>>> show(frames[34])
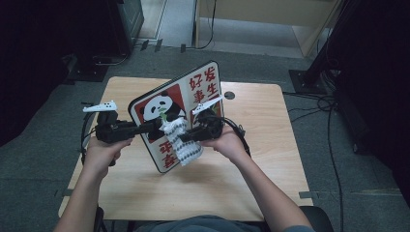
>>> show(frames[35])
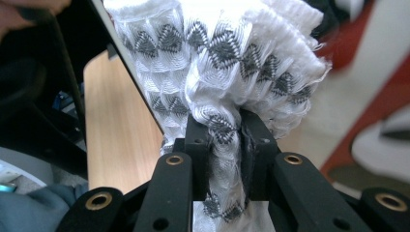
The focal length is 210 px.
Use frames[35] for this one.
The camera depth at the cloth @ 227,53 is 72 millimeters.
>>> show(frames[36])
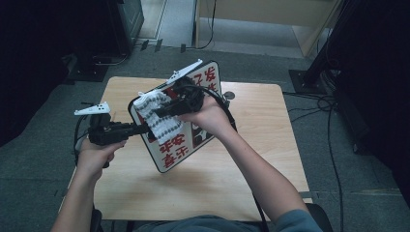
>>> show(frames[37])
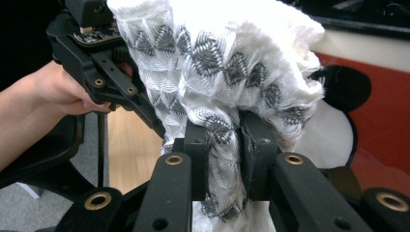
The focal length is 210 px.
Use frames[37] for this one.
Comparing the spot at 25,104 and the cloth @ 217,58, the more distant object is the spot at 25,104.
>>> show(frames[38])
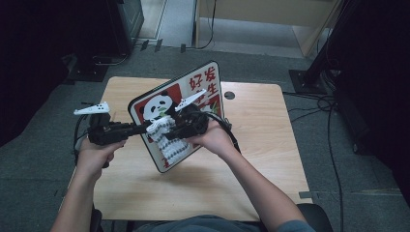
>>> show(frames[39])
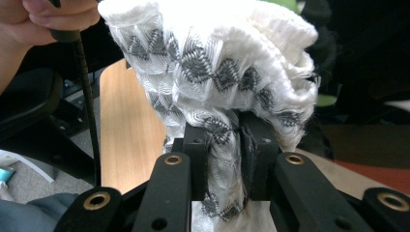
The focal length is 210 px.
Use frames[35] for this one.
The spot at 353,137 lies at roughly 101 millimeters from the camera.
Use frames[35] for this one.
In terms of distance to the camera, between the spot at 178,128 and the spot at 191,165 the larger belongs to the spot at 178,128.
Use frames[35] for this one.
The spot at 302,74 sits 77 millimeters from the camera.
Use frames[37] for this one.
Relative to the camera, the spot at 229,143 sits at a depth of 83 millimeters.
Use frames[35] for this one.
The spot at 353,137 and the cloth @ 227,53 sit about 77 millimeters from each other.
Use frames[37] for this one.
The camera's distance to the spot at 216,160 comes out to 86 millimeters.
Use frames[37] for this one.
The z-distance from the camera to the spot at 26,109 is 245 millimeters.
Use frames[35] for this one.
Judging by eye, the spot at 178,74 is 85 millimeters from the camera.
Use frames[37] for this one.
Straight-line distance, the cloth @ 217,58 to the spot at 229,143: 33 millimeters.
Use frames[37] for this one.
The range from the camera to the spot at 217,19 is 68 millimeters.
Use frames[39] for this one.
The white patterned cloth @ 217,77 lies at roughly 76 millimeters from the camera.
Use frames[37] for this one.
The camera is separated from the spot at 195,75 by 76 millimeters.
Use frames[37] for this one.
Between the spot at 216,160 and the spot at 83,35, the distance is 152 millimeters.
